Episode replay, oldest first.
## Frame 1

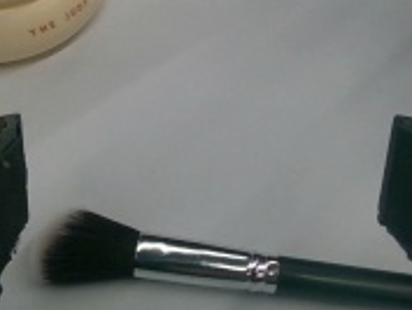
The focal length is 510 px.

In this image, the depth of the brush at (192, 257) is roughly 17.4 cm.
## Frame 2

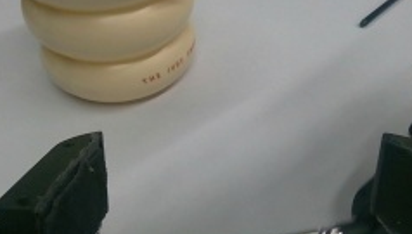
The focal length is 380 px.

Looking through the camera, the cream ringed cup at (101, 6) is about 19.2 cm away.
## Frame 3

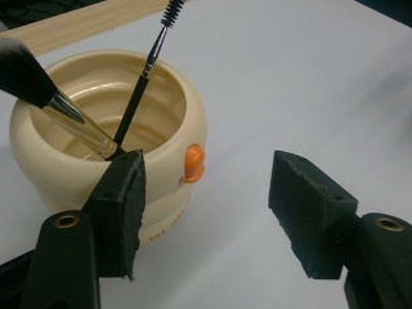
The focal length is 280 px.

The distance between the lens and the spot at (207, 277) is 19.8 cm.
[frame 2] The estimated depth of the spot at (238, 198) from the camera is 20.0 cm.
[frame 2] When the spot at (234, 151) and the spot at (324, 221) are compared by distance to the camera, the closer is the spot at (324, 221).
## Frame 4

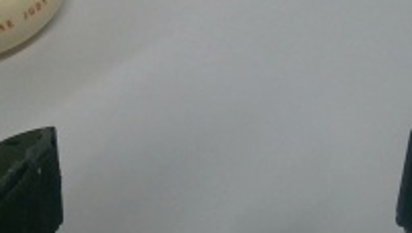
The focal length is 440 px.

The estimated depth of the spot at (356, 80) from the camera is 21.6 cm.
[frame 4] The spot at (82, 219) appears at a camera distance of 16.4 cm.
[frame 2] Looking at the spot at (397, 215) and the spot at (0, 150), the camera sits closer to the spot at (397, 215).
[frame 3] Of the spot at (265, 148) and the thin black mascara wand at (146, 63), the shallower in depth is the thin black mascara wand at (146, 63).
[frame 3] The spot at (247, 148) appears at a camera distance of 27.2 cm.
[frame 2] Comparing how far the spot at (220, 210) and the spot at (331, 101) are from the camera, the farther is the spot at (331, 101).
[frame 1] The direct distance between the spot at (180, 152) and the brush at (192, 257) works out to 4.9 cm.
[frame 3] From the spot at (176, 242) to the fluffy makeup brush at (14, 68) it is 15.2 cm.
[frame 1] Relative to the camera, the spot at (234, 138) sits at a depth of 21.3 cm.
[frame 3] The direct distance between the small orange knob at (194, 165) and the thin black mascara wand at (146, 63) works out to 6.8 cm.
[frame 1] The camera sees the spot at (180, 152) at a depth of 20.7 cm.
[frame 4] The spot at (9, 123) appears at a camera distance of 18.7 cm.
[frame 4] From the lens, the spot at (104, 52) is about 21.6 cm away.
